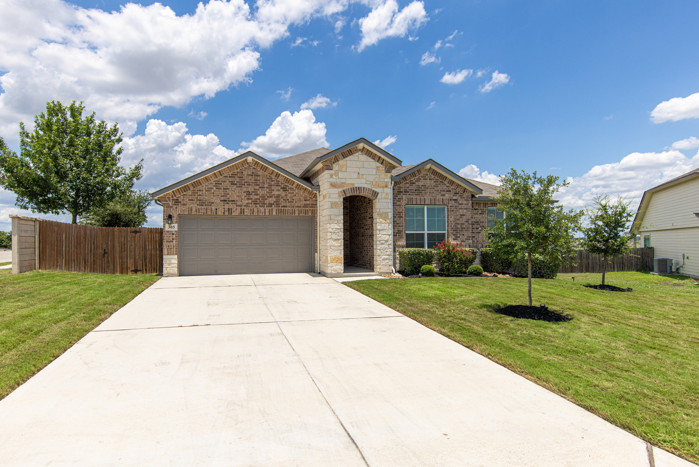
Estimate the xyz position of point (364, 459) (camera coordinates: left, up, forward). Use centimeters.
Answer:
(-12, -181, 310)

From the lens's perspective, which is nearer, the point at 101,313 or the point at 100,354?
the point at 100,354

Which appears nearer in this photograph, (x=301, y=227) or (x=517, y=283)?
(x=517, y=283)

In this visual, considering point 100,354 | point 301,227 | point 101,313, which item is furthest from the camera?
point 301,227

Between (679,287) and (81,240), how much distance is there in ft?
78.4

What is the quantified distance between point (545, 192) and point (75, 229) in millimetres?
16121

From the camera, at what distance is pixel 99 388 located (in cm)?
431

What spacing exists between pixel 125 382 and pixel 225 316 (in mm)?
3365

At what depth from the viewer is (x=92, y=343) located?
19.5 feet

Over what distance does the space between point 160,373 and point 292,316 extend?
341 centimetres

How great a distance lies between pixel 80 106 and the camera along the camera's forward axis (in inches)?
843

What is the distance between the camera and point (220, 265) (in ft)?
48.4

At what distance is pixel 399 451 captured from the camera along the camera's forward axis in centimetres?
322

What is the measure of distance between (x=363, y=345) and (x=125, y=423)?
137 inches

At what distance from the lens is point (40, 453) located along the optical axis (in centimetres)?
303

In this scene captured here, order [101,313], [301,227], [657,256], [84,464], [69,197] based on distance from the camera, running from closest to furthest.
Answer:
1. [84,464]
2. [101,313]
3. [301,227]
4. [69,197]
5. [657,256]

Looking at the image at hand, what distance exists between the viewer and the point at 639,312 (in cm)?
893

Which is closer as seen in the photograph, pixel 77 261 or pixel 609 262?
pixel 77 261

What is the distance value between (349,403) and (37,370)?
406 centimetres

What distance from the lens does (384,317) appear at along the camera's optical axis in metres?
8.10

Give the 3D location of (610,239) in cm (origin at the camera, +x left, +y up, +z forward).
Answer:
(-855, -21, 1310)

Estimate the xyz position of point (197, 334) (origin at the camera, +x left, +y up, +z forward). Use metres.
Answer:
(2.64, -1.74, 6.54)

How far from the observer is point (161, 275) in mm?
14880
